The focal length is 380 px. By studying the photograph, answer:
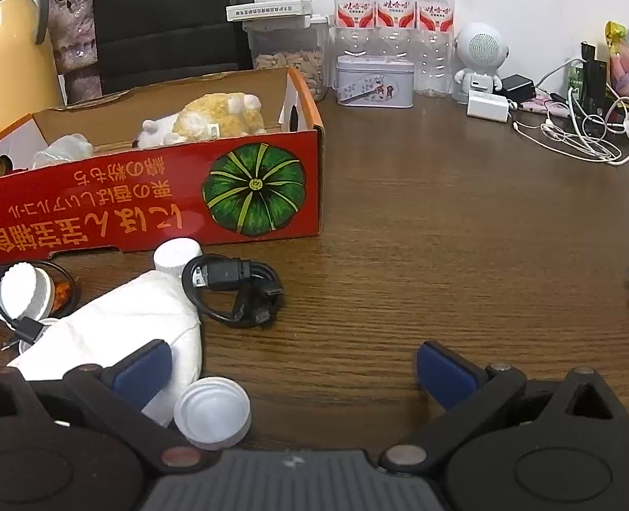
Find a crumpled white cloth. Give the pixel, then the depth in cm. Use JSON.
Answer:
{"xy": [131, 323], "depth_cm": 16.2}

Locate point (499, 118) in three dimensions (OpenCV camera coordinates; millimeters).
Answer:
(248, -180, 446)

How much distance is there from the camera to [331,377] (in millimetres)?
158

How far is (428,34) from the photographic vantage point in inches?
19.08

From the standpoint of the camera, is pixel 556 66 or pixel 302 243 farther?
pixel 556 66

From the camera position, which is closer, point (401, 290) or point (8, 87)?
point (401, 290)

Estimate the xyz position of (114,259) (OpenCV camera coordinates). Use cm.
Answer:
(-12.9, 0.3, 22.6)

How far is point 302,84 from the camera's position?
292 mm

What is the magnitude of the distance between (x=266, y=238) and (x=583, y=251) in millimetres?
221

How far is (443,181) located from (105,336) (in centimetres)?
27.2

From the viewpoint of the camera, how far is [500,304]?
0.623 feet

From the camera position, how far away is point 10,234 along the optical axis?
206 mm

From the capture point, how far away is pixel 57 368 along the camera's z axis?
131 millimetres

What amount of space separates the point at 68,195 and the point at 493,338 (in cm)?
25.0

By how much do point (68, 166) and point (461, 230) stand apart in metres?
0.250

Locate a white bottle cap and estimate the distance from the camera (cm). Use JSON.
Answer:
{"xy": [214, 413], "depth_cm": 13.4}

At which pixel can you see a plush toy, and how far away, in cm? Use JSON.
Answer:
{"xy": [207, 119], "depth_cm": 24.9}

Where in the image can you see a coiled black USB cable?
[234,289]

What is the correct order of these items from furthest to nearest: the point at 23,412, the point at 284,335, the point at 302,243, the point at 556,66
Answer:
the point at 556,66 > the point at 302,243 > the point at 284,335 > the point at 23,412

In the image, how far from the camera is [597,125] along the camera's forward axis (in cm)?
42.1

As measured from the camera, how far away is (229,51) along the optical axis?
48.1cm
